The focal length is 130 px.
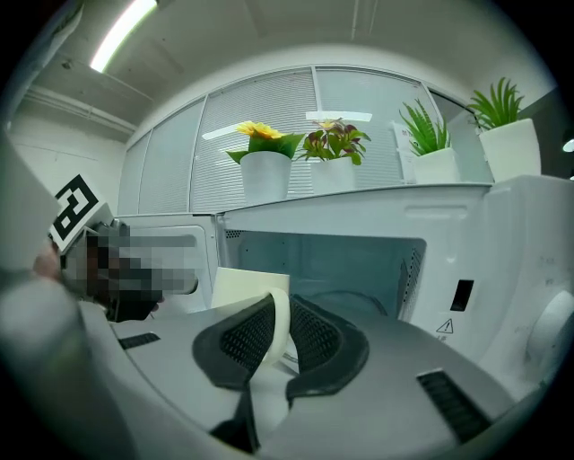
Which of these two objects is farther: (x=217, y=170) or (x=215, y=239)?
(x=217, y=170)

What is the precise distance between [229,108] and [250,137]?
124.0 centimetres

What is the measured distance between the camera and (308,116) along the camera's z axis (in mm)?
791

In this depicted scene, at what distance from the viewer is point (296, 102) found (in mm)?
806

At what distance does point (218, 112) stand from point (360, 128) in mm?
1208

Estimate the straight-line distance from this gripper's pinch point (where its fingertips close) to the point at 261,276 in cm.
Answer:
2.0

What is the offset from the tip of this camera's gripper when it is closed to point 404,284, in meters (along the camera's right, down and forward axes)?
(0.165, 0.022, 0.034)

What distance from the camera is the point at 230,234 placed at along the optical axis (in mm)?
252

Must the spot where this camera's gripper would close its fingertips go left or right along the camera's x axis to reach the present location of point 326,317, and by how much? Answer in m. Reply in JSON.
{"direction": "right", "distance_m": 0.032}

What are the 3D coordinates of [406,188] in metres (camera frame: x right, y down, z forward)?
(0.074, -0.025, 0.066)

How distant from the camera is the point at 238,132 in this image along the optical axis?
0.899m

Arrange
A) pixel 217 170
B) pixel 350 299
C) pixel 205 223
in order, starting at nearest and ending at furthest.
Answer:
1. pixel 205 223
2. pixel 350 299
3. pixel 217 170

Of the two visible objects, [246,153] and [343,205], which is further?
[246,153]

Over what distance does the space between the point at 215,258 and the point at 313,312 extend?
0.217 meters

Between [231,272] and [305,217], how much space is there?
0.270ft

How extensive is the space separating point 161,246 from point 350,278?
0.435 meters

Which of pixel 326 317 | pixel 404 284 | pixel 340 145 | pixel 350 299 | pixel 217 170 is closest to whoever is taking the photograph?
pixel 326 317

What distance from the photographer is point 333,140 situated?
17.6cm

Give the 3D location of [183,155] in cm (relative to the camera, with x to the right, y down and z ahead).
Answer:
(-97.9, -68.9, 101.3)

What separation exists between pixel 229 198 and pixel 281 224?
2.962ft

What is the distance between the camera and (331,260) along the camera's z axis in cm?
38.4

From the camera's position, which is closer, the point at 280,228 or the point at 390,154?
the point at 280,228

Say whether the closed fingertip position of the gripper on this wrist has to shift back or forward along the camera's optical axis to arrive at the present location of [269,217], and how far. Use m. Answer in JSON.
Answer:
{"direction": "forward", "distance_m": 0.047}

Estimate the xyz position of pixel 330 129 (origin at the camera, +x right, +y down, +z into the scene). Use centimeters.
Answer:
(6.4, -14.4, 16.7)

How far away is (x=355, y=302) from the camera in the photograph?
0.261 m

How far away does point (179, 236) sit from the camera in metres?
0.198

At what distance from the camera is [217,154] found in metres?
0.936
